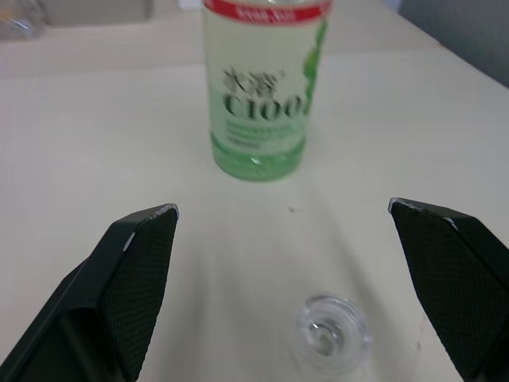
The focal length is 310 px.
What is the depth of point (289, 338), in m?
0.13
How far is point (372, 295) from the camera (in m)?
0.15
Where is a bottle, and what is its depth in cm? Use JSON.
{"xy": [264, 44], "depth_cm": 14.0}
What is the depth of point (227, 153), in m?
0.18
